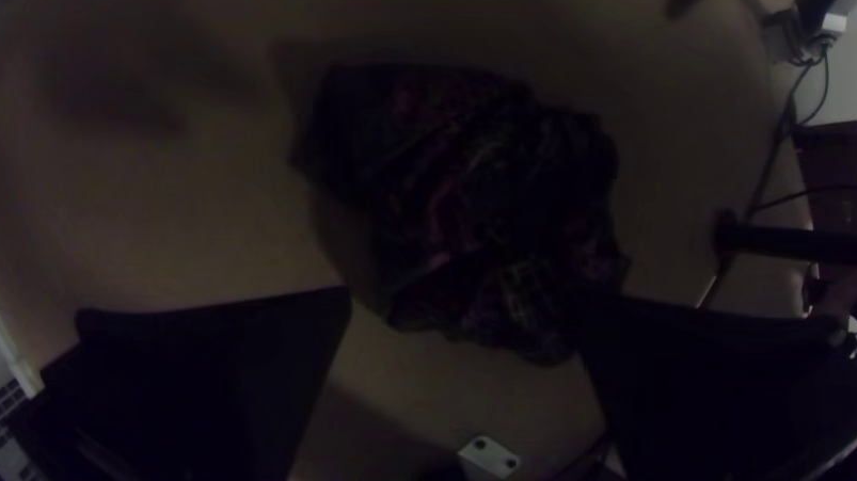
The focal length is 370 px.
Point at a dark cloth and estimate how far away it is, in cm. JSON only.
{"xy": [474, 167], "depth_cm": 17.1}
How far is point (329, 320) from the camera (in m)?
0.093
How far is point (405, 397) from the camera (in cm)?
22.0
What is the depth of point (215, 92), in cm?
18.6
